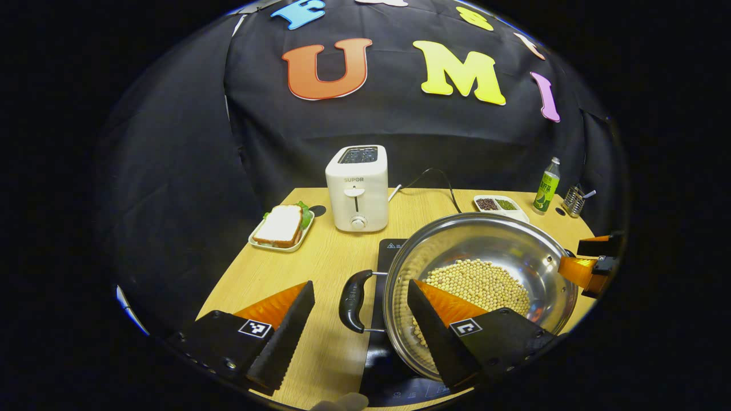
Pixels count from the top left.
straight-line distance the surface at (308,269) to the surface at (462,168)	59.3cm
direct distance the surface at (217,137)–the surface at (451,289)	76.6cm
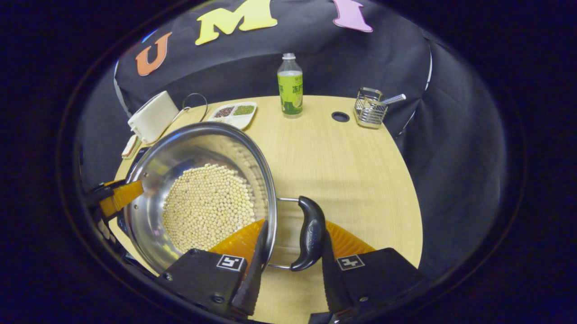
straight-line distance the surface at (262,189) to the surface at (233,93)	60.0cm
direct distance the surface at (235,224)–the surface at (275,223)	9.0cm
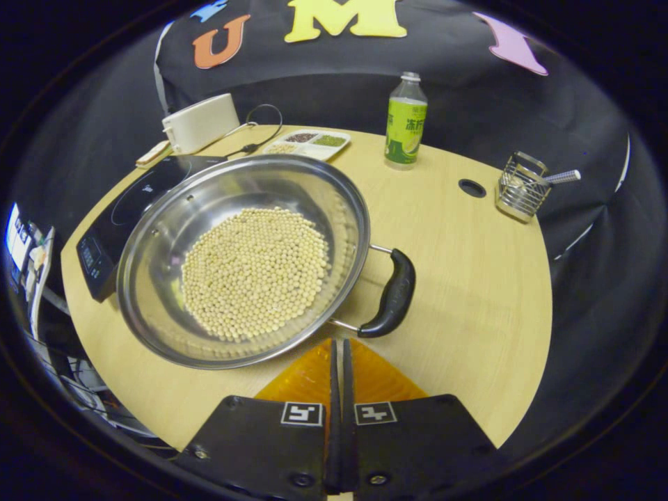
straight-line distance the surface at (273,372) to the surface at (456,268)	24.0cm
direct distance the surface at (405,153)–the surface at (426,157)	10.4cm
